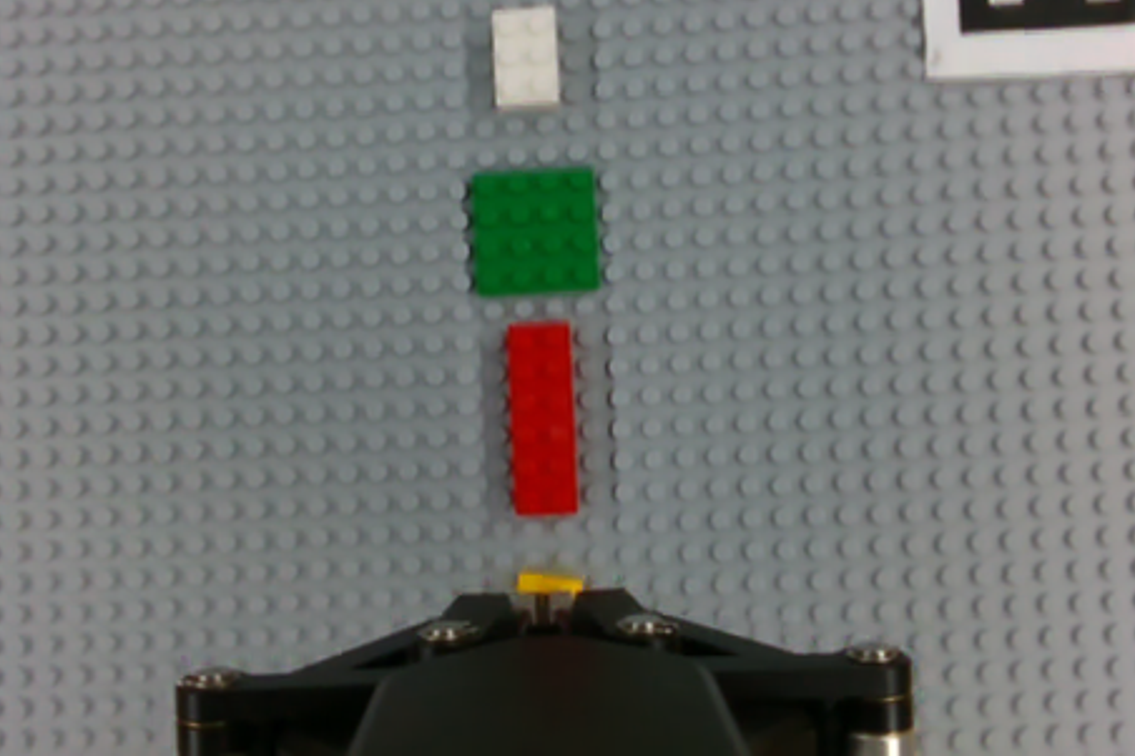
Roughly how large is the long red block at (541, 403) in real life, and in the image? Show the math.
Physical size ≈ 4.8 cm
Opposite edges: (538, 325), (547, 516)
Size in pixels = √((547 - 538)² + (516 - 325)²) = 191 px
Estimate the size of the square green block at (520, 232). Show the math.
Physical size ≈ 3.2 cm
Opposite edges: (473, 235), (596, 228)
Size in pixels = √((596 - 473)² + (235 - 228)²) = 123 px
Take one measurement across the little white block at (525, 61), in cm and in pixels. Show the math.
Physical size ≈ 2.6 cm
Opposite edges: (523, 9), (528, 110)
Size in pixels = √((528 - 523)² + (110 - 9)²) = 101 px
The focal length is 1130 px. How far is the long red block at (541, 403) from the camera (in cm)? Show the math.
Depth = focal length × physical size / size in pixels = 1130 × 4.8 / 191 = 28.4 cm
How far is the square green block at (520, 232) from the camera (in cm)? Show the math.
Depth = focal length × physical size / size in pixels = 1130 × 3.2 / 123 = 29.4 cm
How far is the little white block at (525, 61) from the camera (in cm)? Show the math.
Depth = focal length × physical size / size in pixels = 1130 × 2.6 / 101 = 29.1 cm
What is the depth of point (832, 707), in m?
0.129
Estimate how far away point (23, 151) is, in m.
0.304
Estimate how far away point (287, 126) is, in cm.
30.1
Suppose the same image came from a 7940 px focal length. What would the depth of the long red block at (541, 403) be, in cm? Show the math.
Depth = focal length × physical size / size in pixels = 7940 × 4.8 / 191 = 199.5 cm
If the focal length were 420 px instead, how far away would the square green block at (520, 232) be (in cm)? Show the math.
Depth = focal length × physical size / size in pixels = 420 × 3.2 / 123 = 10.9 cm
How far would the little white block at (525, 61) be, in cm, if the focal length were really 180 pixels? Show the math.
Depth = focal length × physical size / size in pixels = 180 × 2.6 / 101 = 4.6 cm
